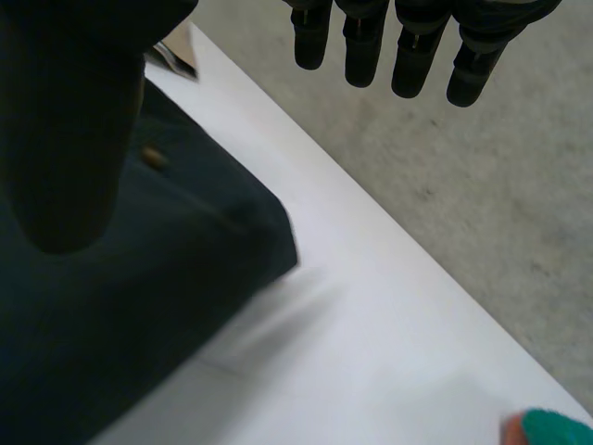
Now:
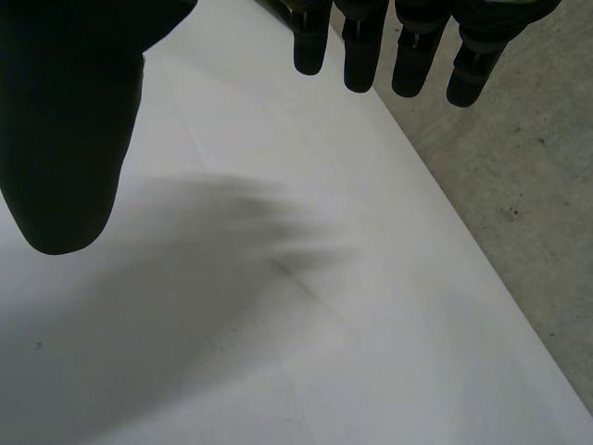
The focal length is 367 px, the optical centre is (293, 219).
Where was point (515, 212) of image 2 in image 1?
[427, 192]
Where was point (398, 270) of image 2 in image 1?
[324, 297]
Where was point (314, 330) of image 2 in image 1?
[243, 407]
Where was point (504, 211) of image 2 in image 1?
[418, 193]
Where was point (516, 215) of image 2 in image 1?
[429, 194]
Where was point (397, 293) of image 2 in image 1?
[326, 324]
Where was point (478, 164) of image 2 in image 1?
[385, 154]
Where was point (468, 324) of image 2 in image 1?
[402, 321]
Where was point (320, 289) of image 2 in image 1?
[243, 359]
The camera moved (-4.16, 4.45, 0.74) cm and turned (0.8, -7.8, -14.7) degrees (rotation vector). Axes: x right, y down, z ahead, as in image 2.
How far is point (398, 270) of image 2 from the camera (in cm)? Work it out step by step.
In image 1: (324, 297)
Lens distortion: small
With the camera's turn undone = (324, 297) rotated by (-0.8, 7.8, 14.7) degrees = (353, 316)
Shift in y = 316 - 270 = 46 px
Pixels from centre = 316 - 219 = 97 px
Depth = (focal length * move down - pixels from centre * move ahead) / shift = (367 * 4.45 - 97 * 0.74) / 46 = (1633.15 - 71.78) / 46 = 1561.37 / 46 = 33.9 cm
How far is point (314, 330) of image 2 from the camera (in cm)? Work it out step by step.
In image 1: (243, 407)
Lens distortion: small
With the camera's turn undone = (243, 407) rotated by (-0.8, 7.8, 14.7) degrees = (246, 398)
Shift in x = 246 - 314 = -68 px
Pixels from centre = 246 - 293 = -47 px
Depth = (focal length * move right - pixels from centre * move ahead) / shift = (367 * (-4.16) - (-47) * 0.74) / (-68) = (-1526.72 - (-34.78)) / (-68) = -1491.94 / (-68) = 21.9 cm
